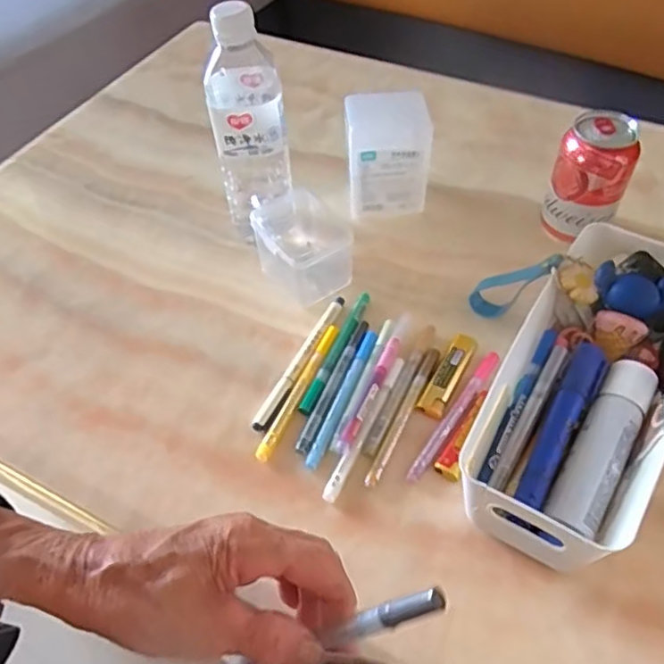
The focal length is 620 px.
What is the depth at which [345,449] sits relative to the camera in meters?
0.455

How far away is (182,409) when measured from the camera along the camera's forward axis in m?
0.492

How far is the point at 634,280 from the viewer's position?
17.58 inches

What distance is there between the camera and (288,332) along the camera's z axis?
1.761 feet

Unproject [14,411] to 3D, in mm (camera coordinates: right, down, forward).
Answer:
(-255, 64, 500)

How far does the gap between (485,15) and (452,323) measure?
55.08 inches

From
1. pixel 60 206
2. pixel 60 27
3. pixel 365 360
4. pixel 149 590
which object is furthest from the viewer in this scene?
pixel 60 27

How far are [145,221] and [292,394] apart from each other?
0.275m

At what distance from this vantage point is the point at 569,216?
22.42 inches

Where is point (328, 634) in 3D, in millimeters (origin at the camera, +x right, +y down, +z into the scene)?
(-1, 139, 286)

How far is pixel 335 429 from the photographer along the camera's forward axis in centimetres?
46.5

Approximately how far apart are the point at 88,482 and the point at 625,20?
1.629 meters

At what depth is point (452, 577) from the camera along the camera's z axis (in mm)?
404

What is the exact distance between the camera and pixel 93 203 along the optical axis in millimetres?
658

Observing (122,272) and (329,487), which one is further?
(122,272)

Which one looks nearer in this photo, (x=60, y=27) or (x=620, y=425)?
(x=620, y=425)

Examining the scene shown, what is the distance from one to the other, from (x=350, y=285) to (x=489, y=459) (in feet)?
0.698

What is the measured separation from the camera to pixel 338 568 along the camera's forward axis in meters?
0.297

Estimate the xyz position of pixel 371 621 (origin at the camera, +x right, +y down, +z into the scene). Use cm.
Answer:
(1.8, 12.9, 27.8)

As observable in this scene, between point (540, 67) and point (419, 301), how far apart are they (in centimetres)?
91.1

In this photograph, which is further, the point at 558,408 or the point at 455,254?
the point at 455,254

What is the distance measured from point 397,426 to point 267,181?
0.278 meters

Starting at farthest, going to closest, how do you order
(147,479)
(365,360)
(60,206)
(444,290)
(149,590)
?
1. (60,206)
2. (444,290)
3. (365,360)
4. (147,479)
5. (149,590)
